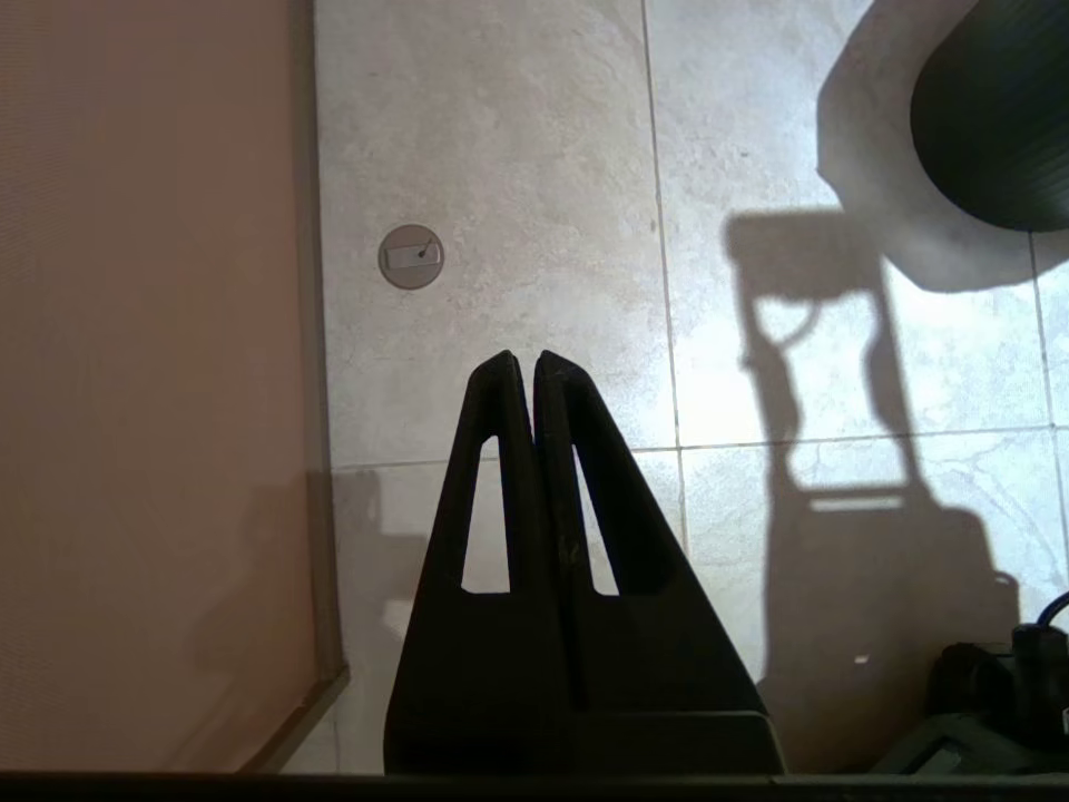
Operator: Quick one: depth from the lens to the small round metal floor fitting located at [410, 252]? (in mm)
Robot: ~647mm
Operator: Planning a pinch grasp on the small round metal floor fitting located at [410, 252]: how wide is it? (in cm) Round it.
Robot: ~6cm
